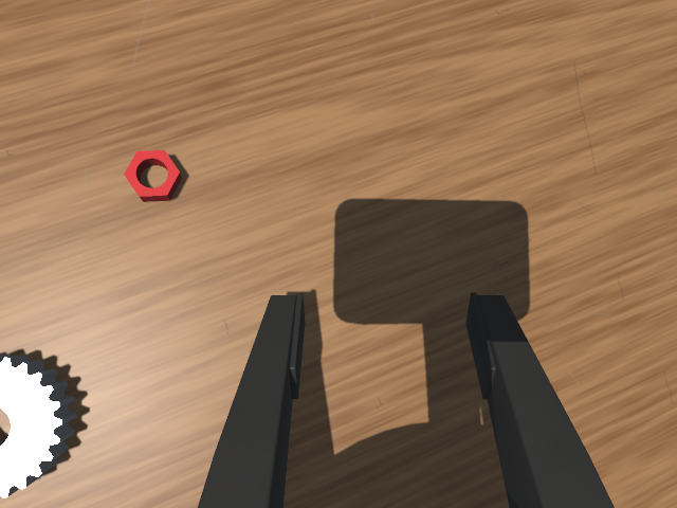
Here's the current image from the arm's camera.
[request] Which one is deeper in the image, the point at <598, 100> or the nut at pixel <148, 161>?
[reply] the point at <598, 100>
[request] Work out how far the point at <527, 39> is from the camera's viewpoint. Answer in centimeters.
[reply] 18.8 centimeters
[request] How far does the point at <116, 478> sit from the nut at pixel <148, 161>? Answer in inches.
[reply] 3.4 inches
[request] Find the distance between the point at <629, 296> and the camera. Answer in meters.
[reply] 0.181 meters
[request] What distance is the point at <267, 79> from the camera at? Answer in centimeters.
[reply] 17.1 centimeters
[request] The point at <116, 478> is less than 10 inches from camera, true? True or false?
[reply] true
